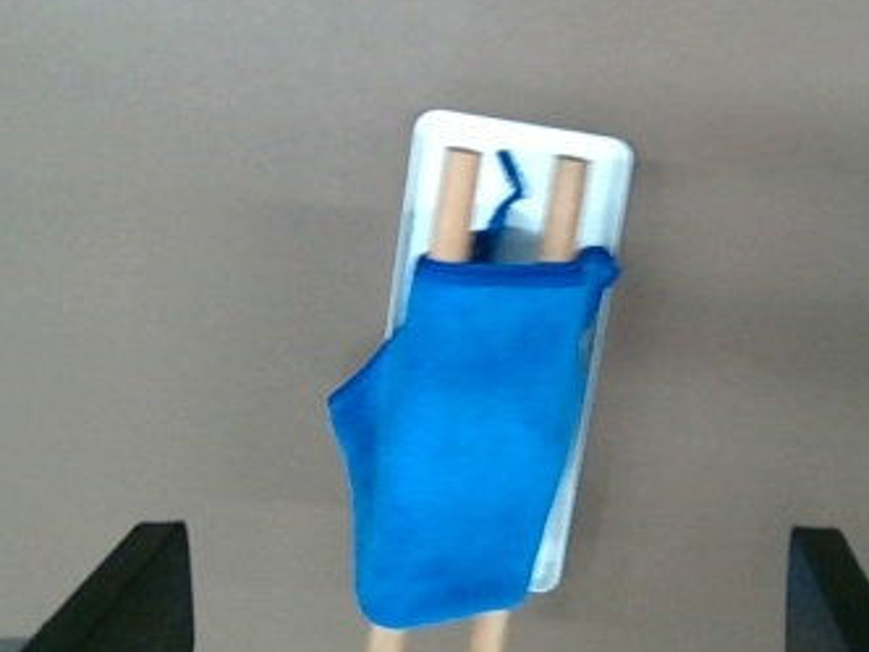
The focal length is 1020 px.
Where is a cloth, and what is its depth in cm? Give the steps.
Location: (454, 422)
Endpoints: (401, 627), (491, 266)
Size in the image = √((491 - 401)² + (627 - 266)²) = 372 px
Real size ≈ 15.1 cm
Depth = focal length · real size / size in the image = 1020 · 15.1 / 372 = 41.4 cm
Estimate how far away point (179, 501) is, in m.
0.535
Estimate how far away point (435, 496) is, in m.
0.397
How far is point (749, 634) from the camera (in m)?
0.539
